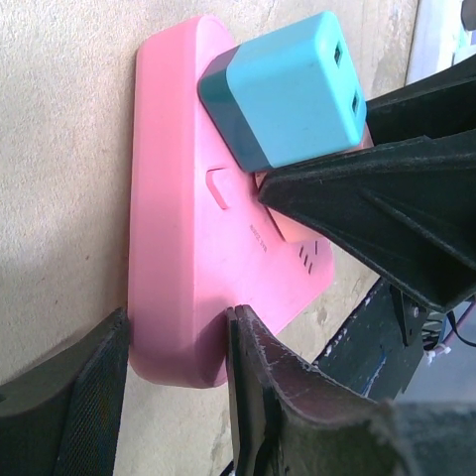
Operator: The gripper should line up with the teal charger; which way should it move sideways?
Robot: right
Operator: The teal charger won't move. To reach it, does the pink socket strip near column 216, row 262 go up or down in the image?
Robot: up
Operator: gripper right or left of the pink socket strip?
Robot: left
